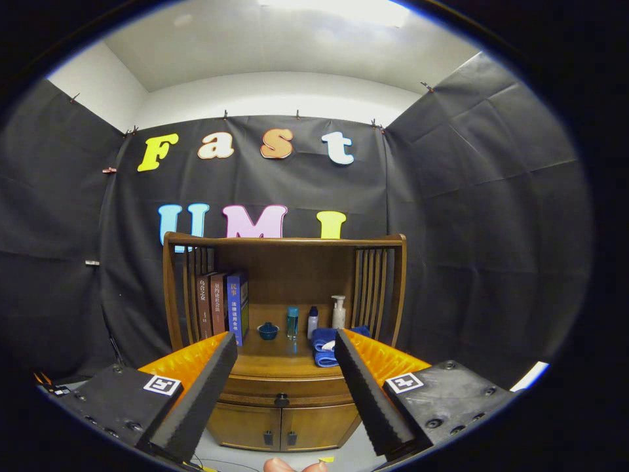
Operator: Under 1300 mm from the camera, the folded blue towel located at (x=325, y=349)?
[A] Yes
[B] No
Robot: A
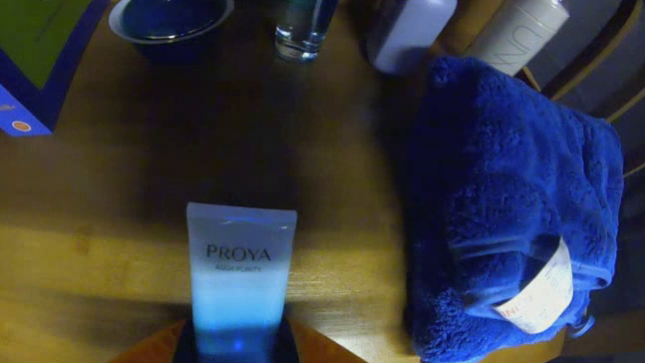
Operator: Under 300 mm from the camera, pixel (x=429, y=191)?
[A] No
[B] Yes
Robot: B
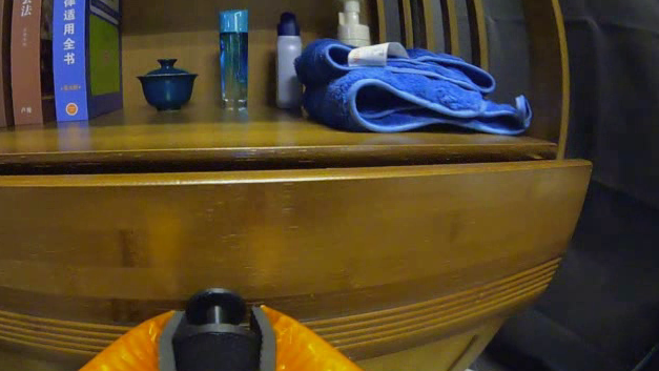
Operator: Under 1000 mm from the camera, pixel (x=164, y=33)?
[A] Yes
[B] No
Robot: A
